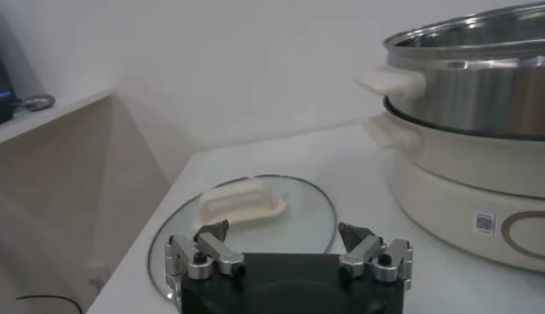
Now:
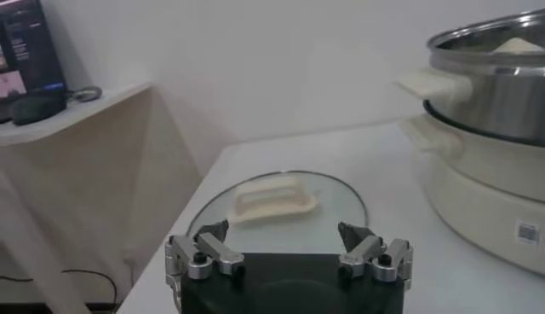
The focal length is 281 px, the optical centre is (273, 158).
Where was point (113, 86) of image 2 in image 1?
[68, 94]
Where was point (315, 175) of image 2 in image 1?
[284, 178]
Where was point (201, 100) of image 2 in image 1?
[165, 106]
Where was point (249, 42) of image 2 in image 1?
[213, 46]
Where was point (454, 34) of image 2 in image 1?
[408, 35]
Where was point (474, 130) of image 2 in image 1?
[431, 125]
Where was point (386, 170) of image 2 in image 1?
[353, 170]
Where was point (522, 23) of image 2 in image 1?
[468, 25]
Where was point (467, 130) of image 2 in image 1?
[424, 125]
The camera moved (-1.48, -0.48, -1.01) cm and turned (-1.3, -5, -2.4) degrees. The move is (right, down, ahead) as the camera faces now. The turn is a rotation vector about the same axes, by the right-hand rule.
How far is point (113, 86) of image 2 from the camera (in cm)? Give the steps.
In image 1: (68, 94)
Lens distortion: small
Without the rotation = (68, 94) rotated by (1.3, 5, 2.4) degrees = (105, 83)
Disparity in x = 105 - 113 = -8 px, too small to triangulate
Depth ~ 75.1 cm
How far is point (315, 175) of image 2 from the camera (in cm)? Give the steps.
In image 1: (284, 178)
Lens distortion: small
Without the rotation = (284, 178) rotated by (1.3, 5, 2.4) degrees = (308, 173)
Disparity in x = 308 - 315 = -7 px, too small to triangulate
Depth ~ 53.1 cm
